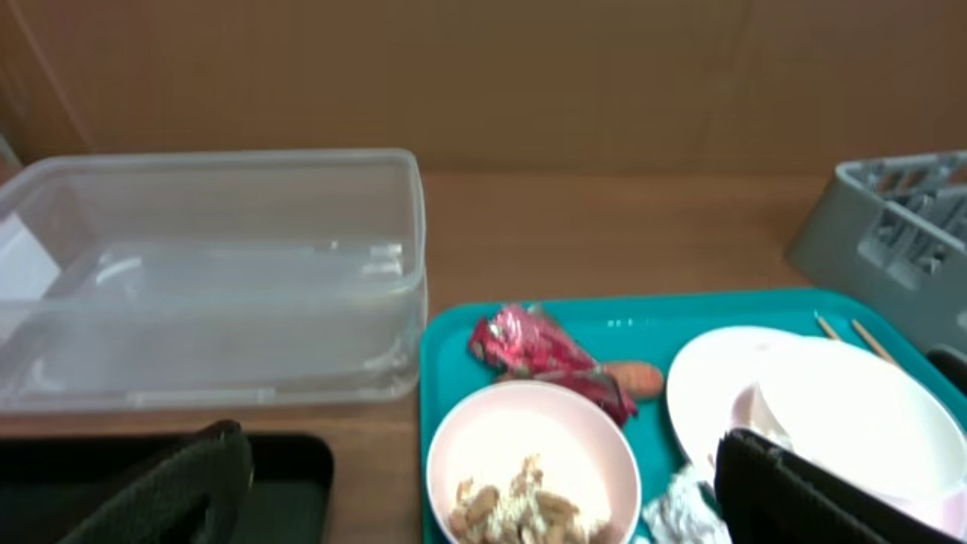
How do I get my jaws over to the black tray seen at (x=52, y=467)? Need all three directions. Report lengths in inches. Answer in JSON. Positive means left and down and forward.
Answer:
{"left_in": 10.4, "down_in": 6.5, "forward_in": 5.6}
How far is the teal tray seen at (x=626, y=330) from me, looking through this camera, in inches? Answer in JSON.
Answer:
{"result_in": 16.8}
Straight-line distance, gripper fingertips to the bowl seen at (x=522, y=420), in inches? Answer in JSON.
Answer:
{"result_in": 9.5}
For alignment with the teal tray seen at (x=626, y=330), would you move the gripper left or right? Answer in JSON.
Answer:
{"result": "right"}
